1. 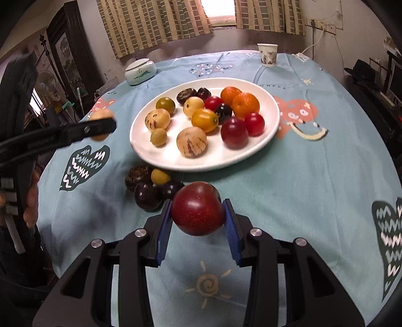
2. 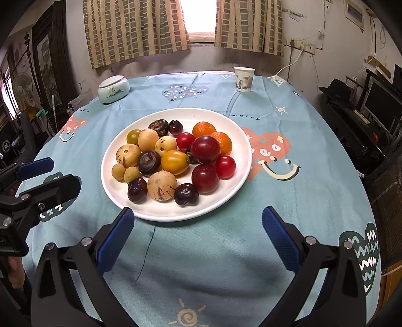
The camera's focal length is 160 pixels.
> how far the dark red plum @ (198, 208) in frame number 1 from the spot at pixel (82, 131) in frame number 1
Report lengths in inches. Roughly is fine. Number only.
5
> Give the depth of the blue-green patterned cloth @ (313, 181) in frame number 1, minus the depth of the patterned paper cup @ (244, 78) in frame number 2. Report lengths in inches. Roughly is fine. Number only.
-11
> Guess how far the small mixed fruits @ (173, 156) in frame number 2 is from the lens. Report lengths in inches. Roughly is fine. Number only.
9
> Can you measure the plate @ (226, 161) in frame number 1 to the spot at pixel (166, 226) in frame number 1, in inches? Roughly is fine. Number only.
4
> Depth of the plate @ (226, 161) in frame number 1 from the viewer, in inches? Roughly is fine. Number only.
6
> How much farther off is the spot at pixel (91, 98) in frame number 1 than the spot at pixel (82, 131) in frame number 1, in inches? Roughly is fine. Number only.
46
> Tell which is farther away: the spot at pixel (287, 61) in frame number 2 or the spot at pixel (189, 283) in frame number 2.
spot at pixel (287, 61) in frame number 2
